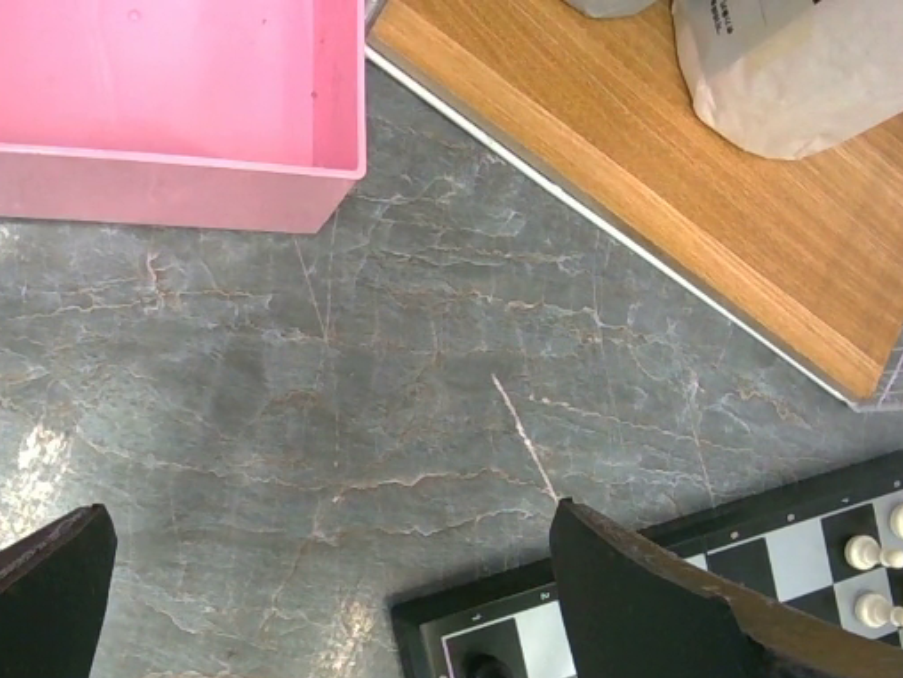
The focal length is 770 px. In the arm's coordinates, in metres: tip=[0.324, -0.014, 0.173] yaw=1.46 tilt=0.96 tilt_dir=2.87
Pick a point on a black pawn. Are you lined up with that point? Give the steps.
Black pawn: pixel (487, 675)
Where the gripper would land if lowered straight down: (238, 501)
Gap right in the picture ~ 0.098 m
Gap up in the picture ~ -0.071 m
Picture right, in the arm's axes = (cos(yaw), sin(yaw)) = (cos(1.46), sin(1.46)) = (0.111, 0.994)
Picture up, in the arm's axes = (-sin(yaw), cos(yaw)) = (-0.994, 0.111)
Move = gap right * picture right + gap up * picture up = 0.098 * (0.111, 0.994) + (-0.071) * (-0.994, 0.111) = (0.081, 0.090) m
New position = tip + move = (0.324, -0.014) + (0.081, 0.090) = (0.405, 0.076) m
Length of the move = sqrt(0.081**2 + 0.090**2) = 0.121 m
Lined up (within 0.02 m)? 0.121 >= 0.02, so no
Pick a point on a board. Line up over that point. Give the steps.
Board: pixel (765, 541)
Where the gripper would land if lowered straight down: (238, 501)
Gap right in the picture ~ 0.237 m
Gap up in the picture ~ -0.020 m
Picture right, in the arm's axes = (cos(yaw), sin(yaw)) = (cos(1.46), sin(1.46)) = (0.111, 0.994)
Picture up, in the arm's axes = (-sin(yaw), cos(yaw)) = (-0.994, 0.111)
Move = gap right * picture right + gap up * picture up = 0.237 * (0.111, 0.994) + (-0.020) * (-0.994, 0.111) = (0.046, 0.233) m
New position = tip + move = (0.324, -0.014) + (0.046, 0.233) = (0.370, 0.219) m
Length of the move = sqrt(0.046**2 + 0.233**2) = 0.237 m
Lined up before moving (within 0.02 m)? 0.237 >= 0.02, so no
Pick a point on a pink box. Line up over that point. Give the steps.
Pink box: pixel (111, 111)
Where the gripper would land if lowered straight down: (238, 501)
Gap right in the picture ~ -0.052 m
Gap up in the picture ~ 0.152 m
Picture right, in the arm's axes = (cos(yaw), sin(yaw)) = (cos(1.46), sin(1.46)) = (0.111, 0.994)
Picture up, in the arm's axes = (-sin(yaw), cos(yaw)) = (-0.994, 0.111)
Move = gap right * picture right + gap up * picture up = -0.052 * (0.111, 0.994) + 0.152 * (-0.994, 0.111) = (-0.157, -0.035) m
New position = tip + move = (0.324, -0.014) + (-0.157, -0.035) = (0.167, -0.049) m
Length of the move = sqrt((-0.157)**2 + (-0.035)**2) = 0.161 m
Lined up before moving (within 0.02 m)? 0.161 >= 0.02, so no
